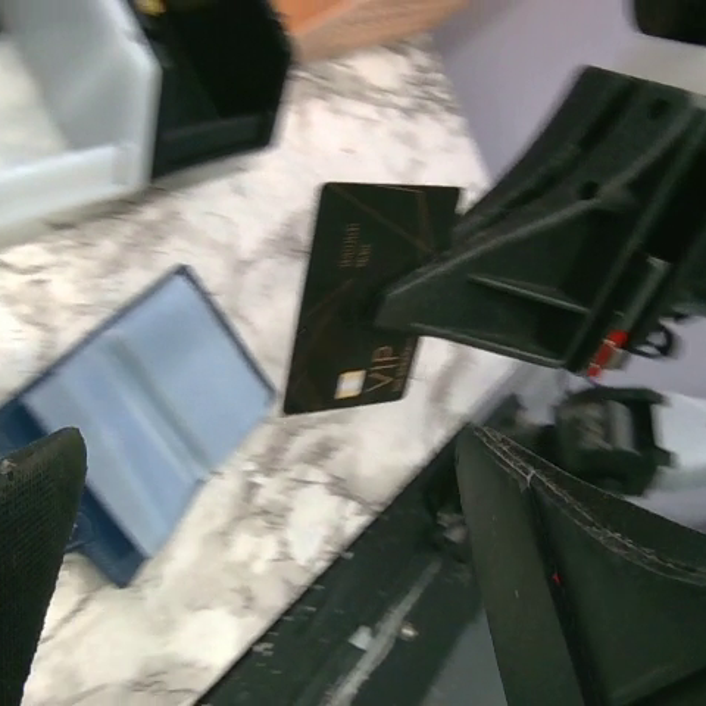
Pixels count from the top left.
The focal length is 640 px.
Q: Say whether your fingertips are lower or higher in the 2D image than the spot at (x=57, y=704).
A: higher
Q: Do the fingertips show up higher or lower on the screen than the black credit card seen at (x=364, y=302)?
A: lower
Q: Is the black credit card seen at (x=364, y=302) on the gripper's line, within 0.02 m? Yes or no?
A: no
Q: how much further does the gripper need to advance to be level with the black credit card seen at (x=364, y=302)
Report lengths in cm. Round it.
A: 7
